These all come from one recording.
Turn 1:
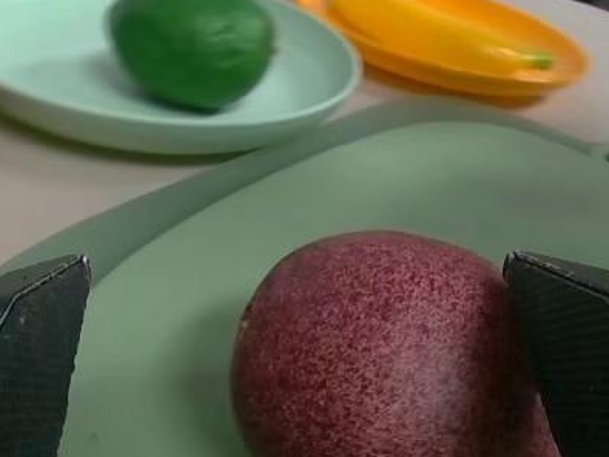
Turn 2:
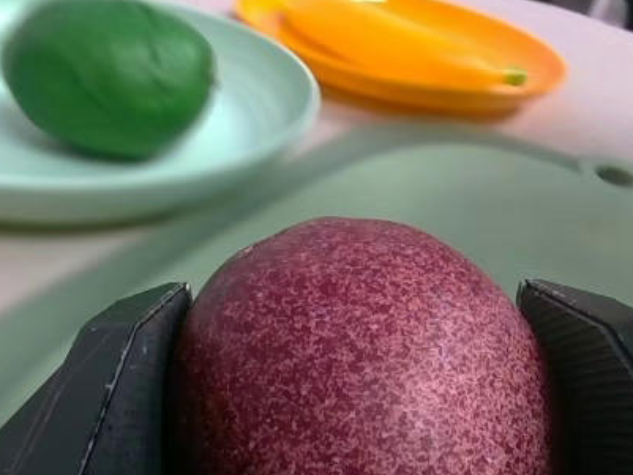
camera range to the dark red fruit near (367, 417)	7.0 cm
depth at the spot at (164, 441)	8.4 cm
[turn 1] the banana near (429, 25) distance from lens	36.3 cm
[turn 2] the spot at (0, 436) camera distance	6.4 cm
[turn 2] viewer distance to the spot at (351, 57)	34.0 cm
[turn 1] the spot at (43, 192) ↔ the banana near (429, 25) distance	25.4 cm
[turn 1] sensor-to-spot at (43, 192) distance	19.8 cm
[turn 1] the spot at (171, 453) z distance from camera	12.9 cm
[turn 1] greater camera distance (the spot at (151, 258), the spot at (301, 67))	the spot at (301, 67)
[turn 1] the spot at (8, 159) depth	20.9 cm
